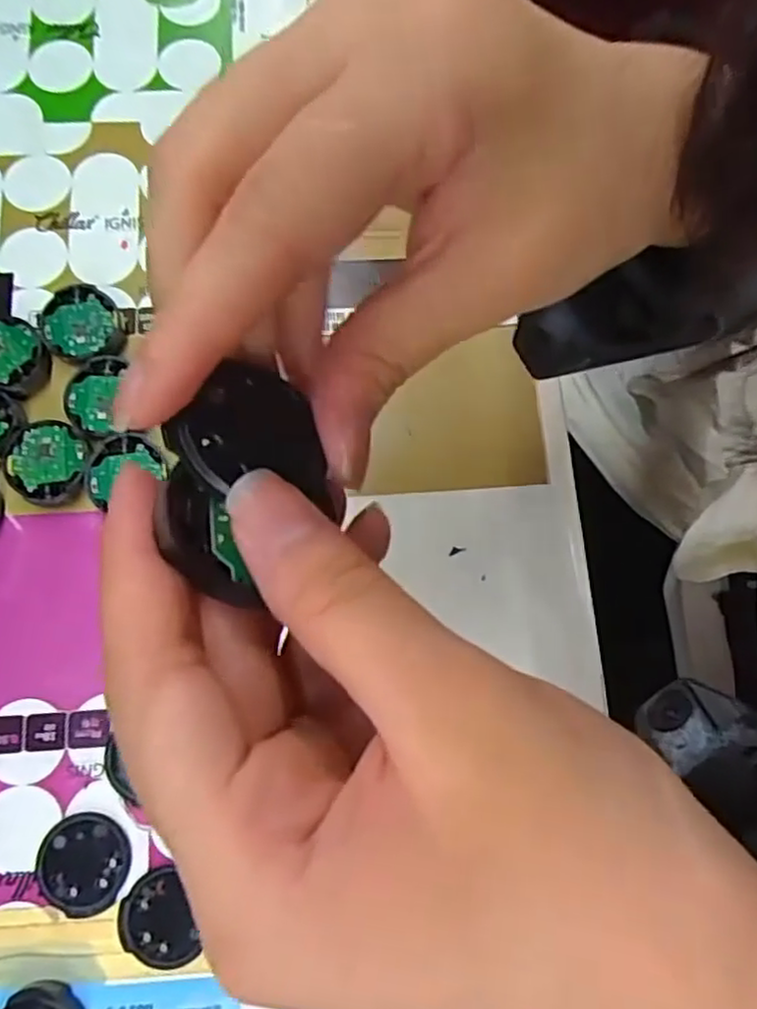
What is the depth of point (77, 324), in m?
0.264
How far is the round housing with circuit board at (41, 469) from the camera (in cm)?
25.5
